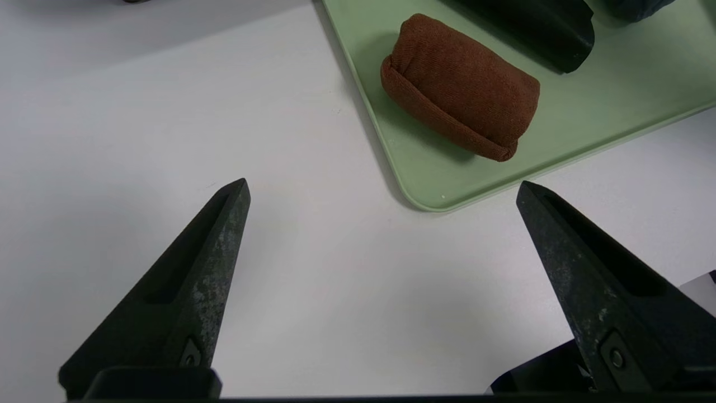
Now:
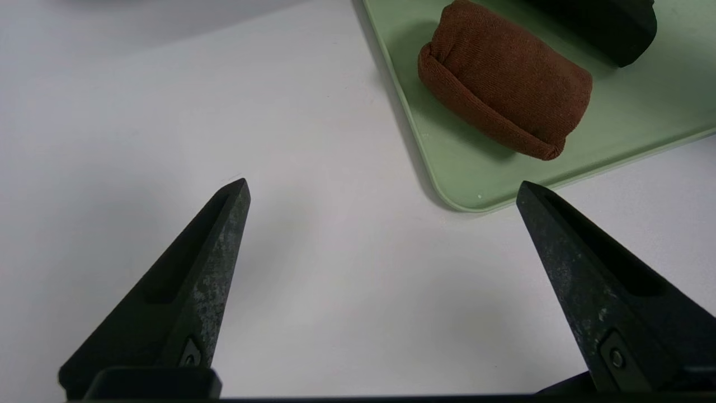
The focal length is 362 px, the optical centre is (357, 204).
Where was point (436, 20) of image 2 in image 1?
[396, 33]
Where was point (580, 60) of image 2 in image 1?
[530, 67]
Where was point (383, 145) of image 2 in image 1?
[351, 152]
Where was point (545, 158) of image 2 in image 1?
[499, 159]
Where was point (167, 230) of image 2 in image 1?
[144, 241]
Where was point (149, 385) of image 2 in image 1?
on the gripper
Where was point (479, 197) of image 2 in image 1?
[442, 197]
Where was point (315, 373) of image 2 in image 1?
[294, 371]
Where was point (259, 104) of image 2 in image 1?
[230, 115]
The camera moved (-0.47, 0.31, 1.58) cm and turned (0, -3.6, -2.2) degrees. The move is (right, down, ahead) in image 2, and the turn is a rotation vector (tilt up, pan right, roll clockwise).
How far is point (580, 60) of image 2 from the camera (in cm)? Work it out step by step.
In image 1: (530, 67)
Lens distortion: small
Corrected for the turn = (530, 67) rotated by (0, 3.6, 2.2) degrees = (564, 70)
Shift in x = 564 - 580 = -16 px
Pixels from centre = 564 - 357 = 207 px
Depth = (focal length * move right - pixels from centre * move ahead) / shift = (362 * (-0.47) - 207 * 1.58) / (-16) = (-170.14 - 327.06) / (-16) = -497.2 / (-16) = 31.1 cm
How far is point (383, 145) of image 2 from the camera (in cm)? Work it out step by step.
In image 1: (351, 152)
Lens distortion: small
Corrected for the turn = (351, 152) rotated by (0, 3.6, 2.2) degrees = (376, 152)
Shift in x = 376 - 383 = -7 px, too small to triangulate
Depth ≈ 29.5 cm
